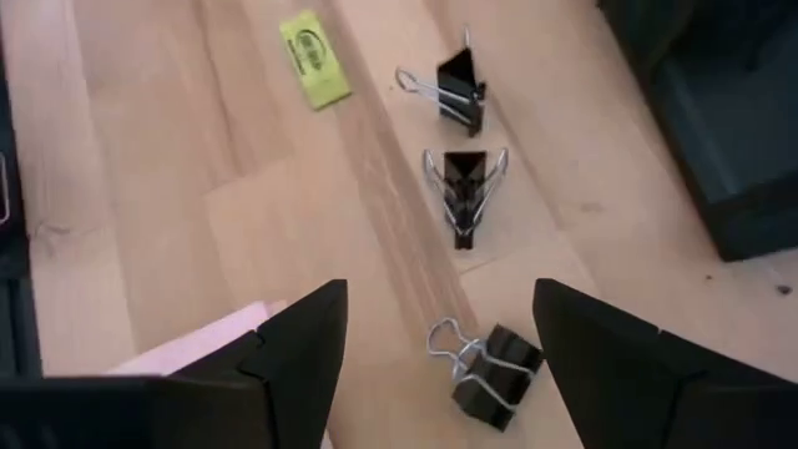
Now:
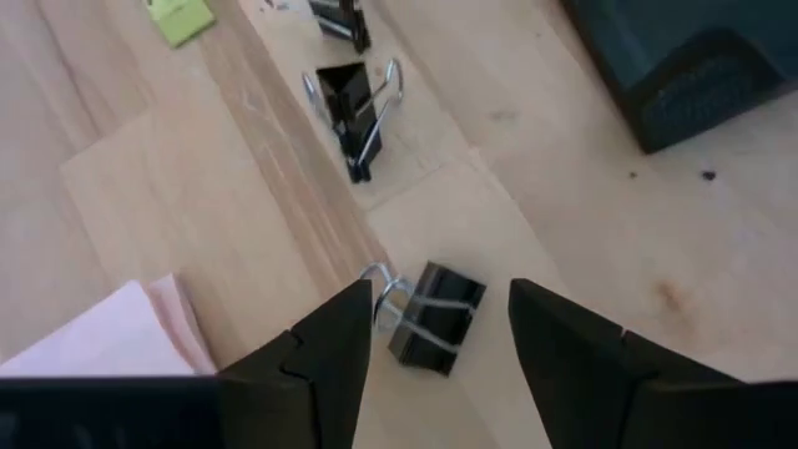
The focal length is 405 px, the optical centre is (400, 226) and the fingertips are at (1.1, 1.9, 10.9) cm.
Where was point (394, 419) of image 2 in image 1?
out of view
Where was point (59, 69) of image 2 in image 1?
[217, 114]
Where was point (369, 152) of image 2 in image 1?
[475, 225]
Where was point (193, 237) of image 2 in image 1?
[309, 272]
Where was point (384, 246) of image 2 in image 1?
[472, 307]
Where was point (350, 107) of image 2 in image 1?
[473, 190]
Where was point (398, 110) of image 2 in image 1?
[499, 191]
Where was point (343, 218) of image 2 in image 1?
[439, 277]
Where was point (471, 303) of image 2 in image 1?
[531, 368]
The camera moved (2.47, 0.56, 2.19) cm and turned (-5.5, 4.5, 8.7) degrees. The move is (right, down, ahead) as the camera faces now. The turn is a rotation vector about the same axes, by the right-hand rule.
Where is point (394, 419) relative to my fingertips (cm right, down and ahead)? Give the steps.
In image 1: out of view, so can't triangulate
Depth ≈ 13.5 cm
Right of the camera = (x − centre x) × depth ÷ focal length = (394 − 400) × 13.5 ÷ 405 = -0.2 cm
Down from the camera = (y − centre y) × depth ÷ focal length = (419 − 226) × 13.5 ÷ 405 = 6.4 cm
From the fingertips = (right, down, depth) − fingertips = (-0.2, 6.4, 13.5) − (1.1, 1.9, 10.9) = (-1.3, 4.5, 2.6) cm
Between the fingers? no
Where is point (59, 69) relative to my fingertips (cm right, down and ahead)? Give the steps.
In image 1: (217, 114)
Lens distortion: small
Without the rotation = (217, 114) rotated by (5.5, -4.5, -8.7) degrees = (152, 99)
Parallax in x = 152 − 59 = 93 px
Pixels from centre = 152 − 400 = -248 px
Depth = (focal length × move right − pixels from centre × move ahead) ÷ parallax = (405 × 2.47 − (-248) × 2.19) ÷ 93 = (1000.35 − (-543.12)) ÷ 93 = 1543.47 ÷ 93 = 16.6 cm
Right of the camera ≈ -14.2 cm
Down from the camera ≈ -6.5 cm
From the fingertips = (right, down, depth) − fingertips = (-14.2, -6.5, 16.6) − (1.1, 1.9, 10.9) = (-15.3, -8.4, 5.7) cm
Between the fingers? no
